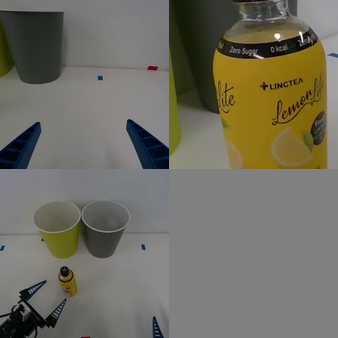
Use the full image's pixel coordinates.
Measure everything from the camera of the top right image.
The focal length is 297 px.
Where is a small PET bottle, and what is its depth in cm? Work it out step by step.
Location: (274, 132)
Edge pixels: (220, 116), (326, 113)
Size in the image = sqrt((326 - 220)^2 + (116 - 113)^2) = 106 px
Physical size ≈ 5.9 cm
Distance from the camera = focal length * physical size / size in the image = 297 * 5.9 / 106 = 16.5 cm
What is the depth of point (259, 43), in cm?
14.1
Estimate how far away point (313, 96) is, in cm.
15.0
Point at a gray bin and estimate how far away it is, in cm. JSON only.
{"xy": [205, 15], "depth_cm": 36.6}
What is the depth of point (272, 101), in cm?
14.4
